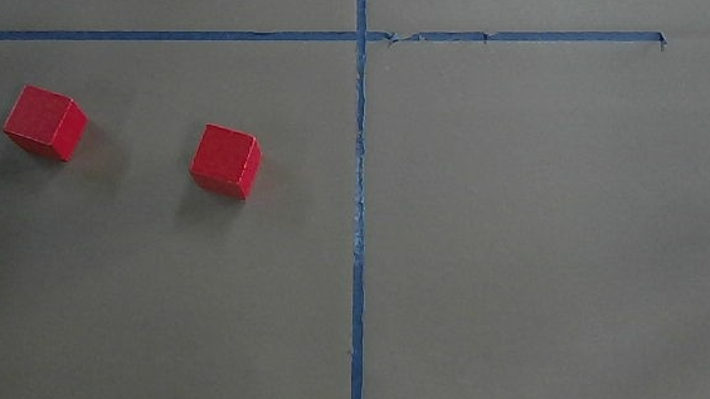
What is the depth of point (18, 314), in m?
0.794
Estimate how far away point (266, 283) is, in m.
0.809
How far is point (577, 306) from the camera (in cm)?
79.9
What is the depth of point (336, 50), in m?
0.892
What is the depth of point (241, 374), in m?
0.779
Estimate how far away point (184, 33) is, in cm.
90.0
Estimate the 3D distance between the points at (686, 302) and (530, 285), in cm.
14.2
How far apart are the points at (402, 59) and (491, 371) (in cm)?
31.6
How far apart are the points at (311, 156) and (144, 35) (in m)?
0.217
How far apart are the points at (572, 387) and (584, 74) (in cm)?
30.6
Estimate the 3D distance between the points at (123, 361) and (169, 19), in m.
0.342
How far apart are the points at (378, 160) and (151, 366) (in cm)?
28.0
